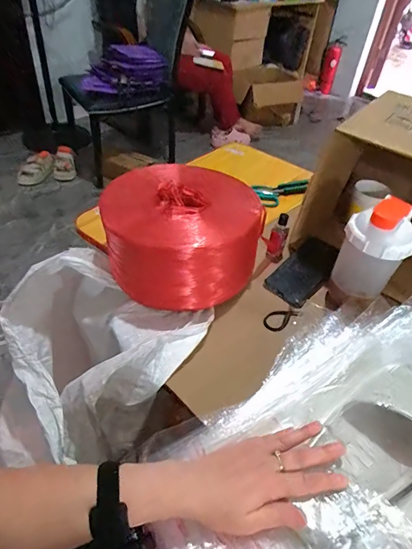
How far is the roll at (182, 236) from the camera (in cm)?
65.8
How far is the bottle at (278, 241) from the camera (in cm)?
71.4
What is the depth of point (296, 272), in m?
0.690
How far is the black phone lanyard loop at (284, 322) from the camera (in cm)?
61.9
